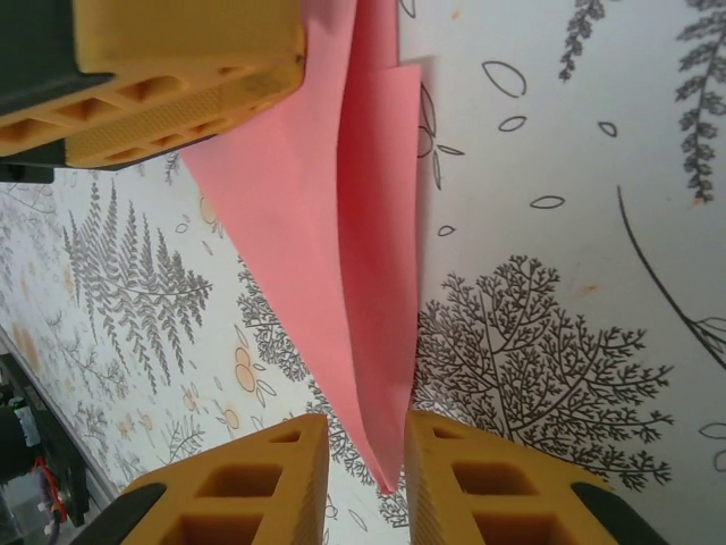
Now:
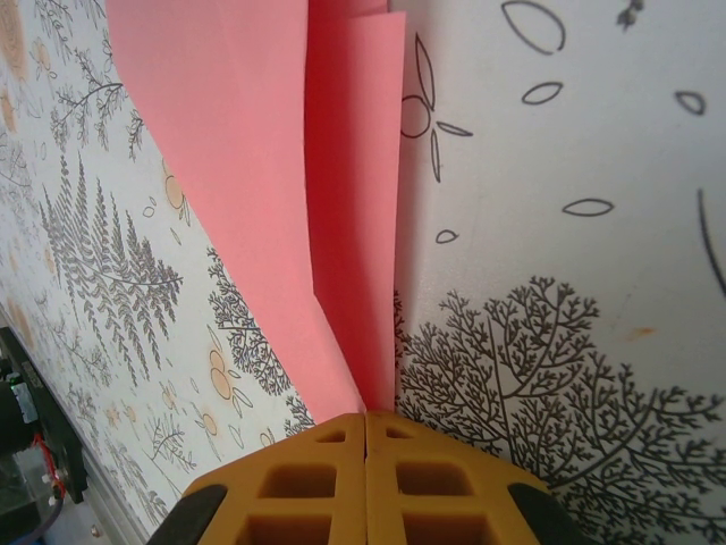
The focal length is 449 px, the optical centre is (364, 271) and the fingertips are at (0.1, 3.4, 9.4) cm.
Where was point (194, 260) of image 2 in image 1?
[225, 268]
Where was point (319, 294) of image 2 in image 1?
[346, 284]
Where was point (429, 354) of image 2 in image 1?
[434, 326]
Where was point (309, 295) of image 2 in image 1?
[336, 286]
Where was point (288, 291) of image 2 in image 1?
[315, 284]
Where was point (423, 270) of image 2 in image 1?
[428, 258]
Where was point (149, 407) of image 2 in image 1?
[168, 412]
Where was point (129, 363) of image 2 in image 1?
[150, 372]
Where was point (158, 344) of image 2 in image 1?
[182, 349]
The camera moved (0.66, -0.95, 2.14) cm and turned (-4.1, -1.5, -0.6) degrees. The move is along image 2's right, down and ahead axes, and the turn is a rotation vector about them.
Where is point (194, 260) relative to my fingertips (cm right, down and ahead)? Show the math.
Match in image 1: (225, 268)
Lens distortion: small
With the camera's turn undone = (225, 268) rotated by (4.1, 1.5, 0.6) degrees = (238, 235)
Disparity in x = 238 - 194 = 44 px
Pixels from centre = 238 - 364 = -126 px
Depth = (focal length × move right - pixels from centre × move ahead) / disparity = (449 × 0.66 - (-126) × 2.14) / 44 = (296.34 - (-269.64)) / 44 = 565.98 / 44 = 12.9 cm
Right of the camera = (x - centre x) × depth / focal length = (194 - 364) × 12.9 / 449 = -4.9 cm
Down from the camera = (y - centre y) × depth / focal length = (260 - 271) × 12.9 / 449 = -0.3 cm
From the fingertips = (right, down, depth) - fingertips = (-4.9, -0.3, 12.9) - (0.1, 3.4, 9.4) = (-5.0, -3.7, 3.5) cm
Would closing now pinch that exact spot? no
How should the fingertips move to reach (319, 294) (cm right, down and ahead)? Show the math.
Match in image 1: (346, 284)
Lens distortion: small
With the camera's turn undone = (346, 284) rotated by (4.1, 1.5, 0.6) degrees = (358, 252)
Disparity in y = 252 - 294 = -42 px
Pixels from centre = 252 - 271 = -19 px
Depth = (focal length × move down - pixels from centre × move ahead) / disparity = (449 × (-0.95) - (-19) × 2.14) / (-42) = (-426.55 - (-40.66)) / (-42) = -385.89 / (-42) = 9.2 cm
Right of the camera = (x - centre x) × depth / focal length = (319 - 364) × 9.2 / 449 = -0.9 cm
Down from the camera = (y - centre y) × depth / focal length = (294 - 271) × 9.2 / 449 = 0.5 cm
From the fingertips = (right, down, depth) - fingertips = (-0.9, 0.5, 9.2) - (0.1, 3.4, 9.4) = (-1.0, -2.9, -0.2) cm
Would closing now pinch that exact spot? no
